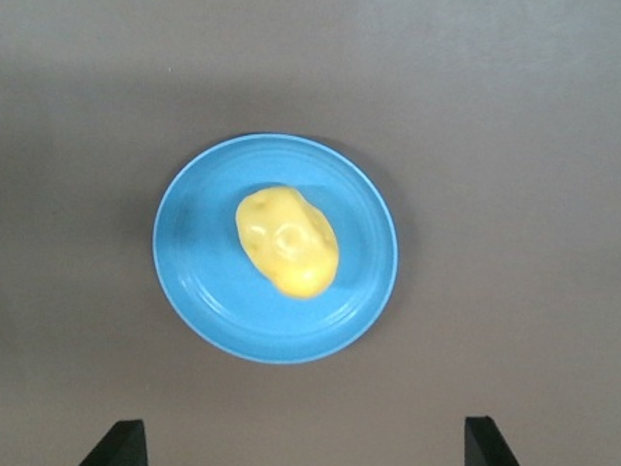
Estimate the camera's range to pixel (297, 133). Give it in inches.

16.8 inches.

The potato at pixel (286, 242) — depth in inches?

15.9 inches.

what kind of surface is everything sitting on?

It's a plain, smooth grey-brown surface.

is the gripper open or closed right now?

The gripper is open, with its two fingers well apart.

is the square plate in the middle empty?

The plate is round, not square, and it has a lumpy yellow object on it.

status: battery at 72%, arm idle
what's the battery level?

The battery is at 72%.

